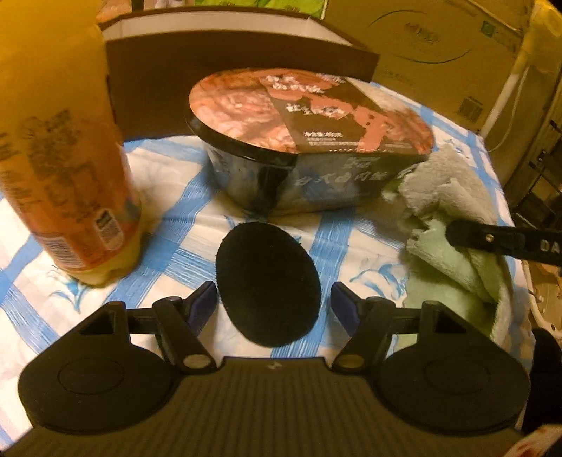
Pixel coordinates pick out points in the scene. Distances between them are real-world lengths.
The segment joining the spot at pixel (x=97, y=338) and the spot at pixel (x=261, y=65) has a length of 239 mm.
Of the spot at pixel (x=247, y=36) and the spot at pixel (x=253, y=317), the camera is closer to the spot at pixel (x=253, y=317).
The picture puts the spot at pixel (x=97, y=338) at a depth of 60 mm.
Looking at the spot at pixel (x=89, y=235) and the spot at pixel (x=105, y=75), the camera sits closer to the spot at pixel (x=105, y=75).
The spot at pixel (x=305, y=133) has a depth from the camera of 146 mm.
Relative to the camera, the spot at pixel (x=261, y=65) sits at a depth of 212 mm.
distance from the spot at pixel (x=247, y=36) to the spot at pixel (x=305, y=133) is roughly 126 mm
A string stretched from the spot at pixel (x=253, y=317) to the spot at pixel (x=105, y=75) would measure 159 mm.
